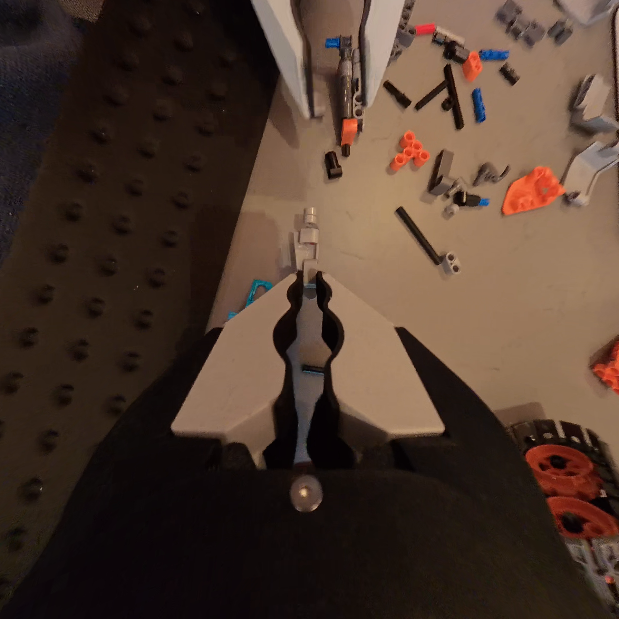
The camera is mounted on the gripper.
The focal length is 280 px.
(1) Looking at this photo, what's the depth of the short black pin at 310,368? Tell me briefly.
Solution: I'd estimate 6.7 inches.
(2) Taking 5 inches as the threshold, is the spot at pixel 445,454 beyond it from the camera? Write 1 for yes and 0 for no.
Solution: 0
(3) Determine the additional camera distance of the spot at pixel 442,308 over the spot at pixel 104,226. Tell me briefly.
Solution: The spot at pixel 442,308 is 2.0 inches farther back.
